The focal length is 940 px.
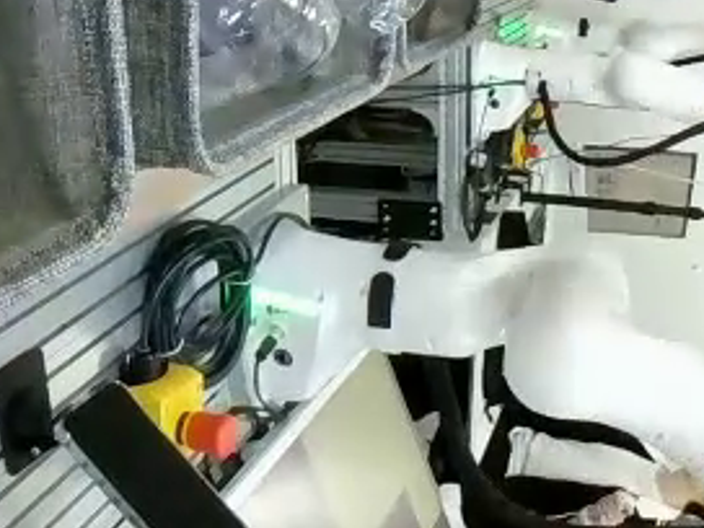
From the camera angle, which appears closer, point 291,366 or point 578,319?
point 578,319

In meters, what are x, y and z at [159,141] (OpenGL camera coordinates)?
(-0.083, 0.054, -0.398)

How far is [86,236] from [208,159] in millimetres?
86

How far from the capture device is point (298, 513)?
1.01m

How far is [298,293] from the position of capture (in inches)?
37.26

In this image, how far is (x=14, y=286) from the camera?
0.30 metres

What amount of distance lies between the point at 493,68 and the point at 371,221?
43.0 centimetres

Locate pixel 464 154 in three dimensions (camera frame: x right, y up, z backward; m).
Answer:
(0.239, 0.234, -1.971)

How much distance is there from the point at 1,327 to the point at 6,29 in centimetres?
33.4

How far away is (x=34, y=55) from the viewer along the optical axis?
0.34 metres

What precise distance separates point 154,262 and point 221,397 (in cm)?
19.2

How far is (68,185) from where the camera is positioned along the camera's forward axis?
0.35m

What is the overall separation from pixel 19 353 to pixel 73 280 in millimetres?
83

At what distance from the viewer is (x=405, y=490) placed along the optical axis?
1.29 metres

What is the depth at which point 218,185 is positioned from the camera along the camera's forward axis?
92.4cm

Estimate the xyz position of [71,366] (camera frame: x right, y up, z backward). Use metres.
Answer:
(-0.220, -0.079, -0.712)

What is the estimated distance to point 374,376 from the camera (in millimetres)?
1259

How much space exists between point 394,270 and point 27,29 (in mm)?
633

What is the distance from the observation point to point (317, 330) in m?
0.95
